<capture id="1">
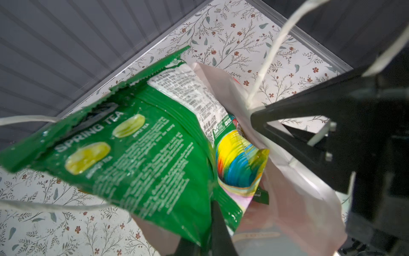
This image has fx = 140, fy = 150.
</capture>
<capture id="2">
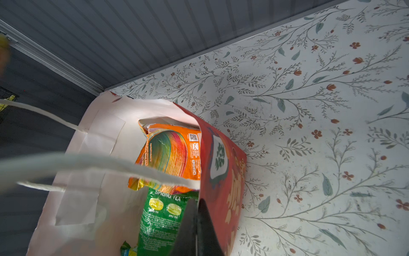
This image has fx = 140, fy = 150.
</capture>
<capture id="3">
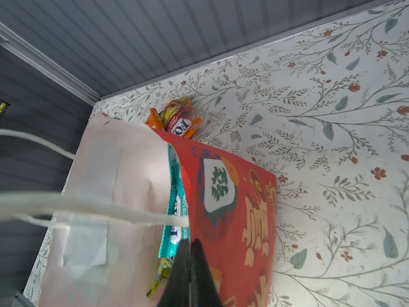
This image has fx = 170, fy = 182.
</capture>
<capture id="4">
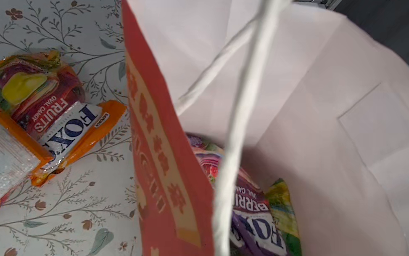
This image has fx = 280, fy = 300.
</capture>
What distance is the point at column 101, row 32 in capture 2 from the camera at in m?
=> 0.534 metres
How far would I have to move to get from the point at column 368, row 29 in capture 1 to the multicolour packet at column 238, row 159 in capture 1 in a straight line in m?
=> 0.529 metres
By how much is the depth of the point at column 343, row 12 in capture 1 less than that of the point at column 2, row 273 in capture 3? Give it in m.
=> 0.130 metres
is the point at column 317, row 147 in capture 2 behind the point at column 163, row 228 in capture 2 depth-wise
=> yep
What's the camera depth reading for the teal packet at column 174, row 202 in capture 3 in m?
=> 0.173 metres
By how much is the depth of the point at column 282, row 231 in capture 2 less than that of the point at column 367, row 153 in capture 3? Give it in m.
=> 0.039 metres
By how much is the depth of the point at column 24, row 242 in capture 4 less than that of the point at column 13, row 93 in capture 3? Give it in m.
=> 0.219 metres
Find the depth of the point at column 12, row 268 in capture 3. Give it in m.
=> 0.534 metres
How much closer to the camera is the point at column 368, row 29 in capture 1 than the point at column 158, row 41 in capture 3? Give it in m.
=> 0.157 metres
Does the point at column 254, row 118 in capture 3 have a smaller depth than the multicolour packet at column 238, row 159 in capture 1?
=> nope
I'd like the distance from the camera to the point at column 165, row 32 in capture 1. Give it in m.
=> 0.531 metres
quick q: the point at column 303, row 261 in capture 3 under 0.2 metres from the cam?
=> nope
